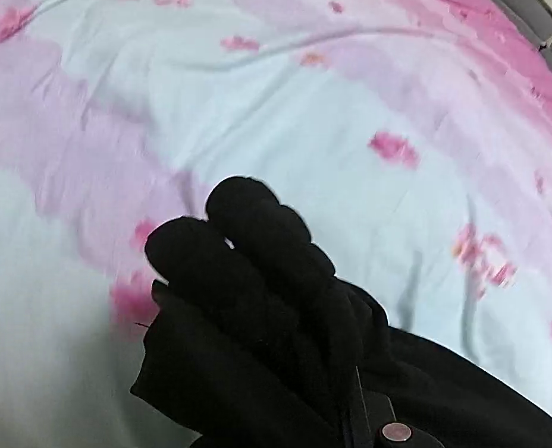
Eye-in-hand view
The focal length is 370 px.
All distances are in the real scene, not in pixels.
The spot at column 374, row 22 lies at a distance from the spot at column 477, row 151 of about 30.2 centimetres.
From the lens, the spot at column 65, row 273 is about 22.0 centimetres away.
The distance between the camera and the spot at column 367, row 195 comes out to 36.3 centimetres.
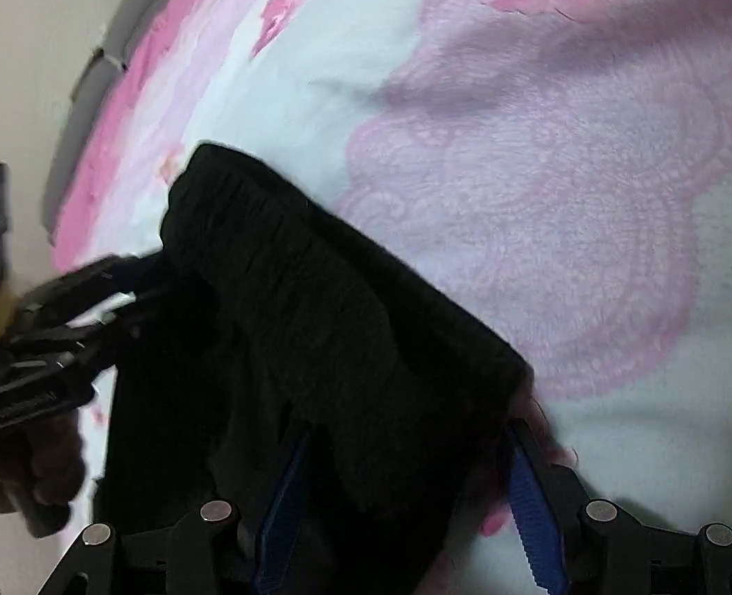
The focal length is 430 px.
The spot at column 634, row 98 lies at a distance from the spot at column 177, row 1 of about 148.3 centimetres.
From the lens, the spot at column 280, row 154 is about 18.1 centimetres away.
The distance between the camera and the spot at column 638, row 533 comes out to 5.9 centimetres.
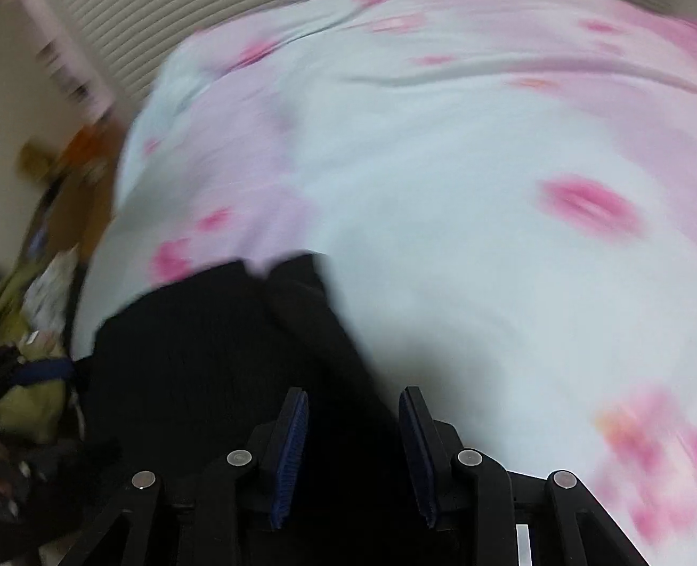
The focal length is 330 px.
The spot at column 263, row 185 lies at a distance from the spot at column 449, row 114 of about 17.3 centimetres.
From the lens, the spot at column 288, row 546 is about 11.7 centimetres away.
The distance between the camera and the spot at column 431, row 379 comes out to 15.6 centimetres.
